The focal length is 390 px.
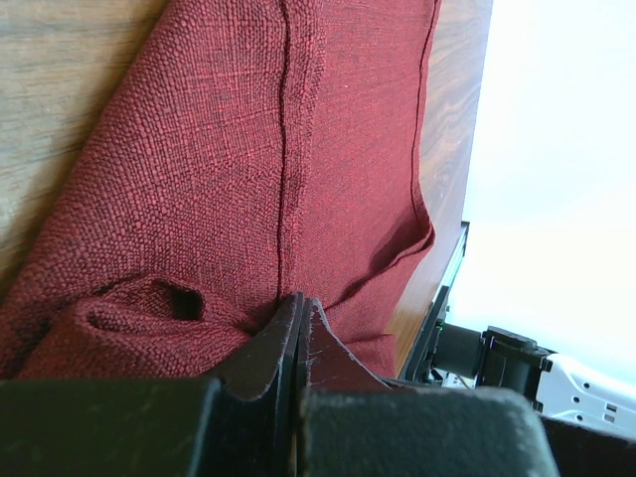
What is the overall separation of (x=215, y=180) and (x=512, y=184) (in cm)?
67.9

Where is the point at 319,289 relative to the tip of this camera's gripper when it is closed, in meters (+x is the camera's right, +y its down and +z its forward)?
(0.006, -0.002, 0.032)

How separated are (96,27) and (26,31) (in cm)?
1.2

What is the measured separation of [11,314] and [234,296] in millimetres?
61

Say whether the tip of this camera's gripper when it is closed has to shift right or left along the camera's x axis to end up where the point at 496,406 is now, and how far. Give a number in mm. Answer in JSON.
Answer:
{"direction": "right", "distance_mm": 23}

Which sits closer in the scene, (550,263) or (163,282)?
(163,282)

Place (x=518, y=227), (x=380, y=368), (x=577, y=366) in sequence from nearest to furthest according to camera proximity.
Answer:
(x=380, y=368) → (x=577, y=366) → (x=518, y=227)

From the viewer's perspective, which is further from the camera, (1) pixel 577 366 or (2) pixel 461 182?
(2) pixel 461 182

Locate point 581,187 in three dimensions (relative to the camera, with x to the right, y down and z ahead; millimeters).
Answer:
(421, -89, 627)

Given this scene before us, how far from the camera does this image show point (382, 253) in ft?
0.85

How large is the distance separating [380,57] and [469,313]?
0.74m

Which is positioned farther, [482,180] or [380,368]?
[482,180]

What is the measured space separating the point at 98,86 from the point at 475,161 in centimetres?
69.6

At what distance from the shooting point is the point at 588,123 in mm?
586

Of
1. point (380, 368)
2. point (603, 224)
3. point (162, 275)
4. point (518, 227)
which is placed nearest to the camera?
point (162, 275)

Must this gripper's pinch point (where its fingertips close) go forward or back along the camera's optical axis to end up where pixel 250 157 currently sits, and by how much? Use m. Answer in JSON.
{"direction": "back", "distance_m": 0.032}

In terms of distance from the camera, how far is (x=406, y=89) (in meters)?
0.24

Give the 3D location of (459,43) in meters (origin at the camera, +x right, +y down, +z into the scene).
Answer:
(0.131, -0.192, 0.372)

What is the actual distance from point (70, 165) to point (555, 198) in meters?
0.73

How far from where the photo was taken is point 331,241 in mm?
183

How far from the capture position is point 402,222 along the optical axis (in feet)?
0.94

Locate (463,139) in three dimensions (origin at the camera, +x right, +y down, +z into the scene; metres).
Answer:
(0.188, -0.138, 0.521)

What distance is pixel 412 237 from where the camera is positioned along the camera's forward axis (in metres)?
0.31

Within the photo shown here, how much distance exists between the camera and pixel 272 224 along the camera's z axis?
0.434 feet

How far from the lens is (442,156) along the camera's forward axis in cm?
40.6

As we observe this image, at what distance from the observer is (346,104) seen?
0.567 feet

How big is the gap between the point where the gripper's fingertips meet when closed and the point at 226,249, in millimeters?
46
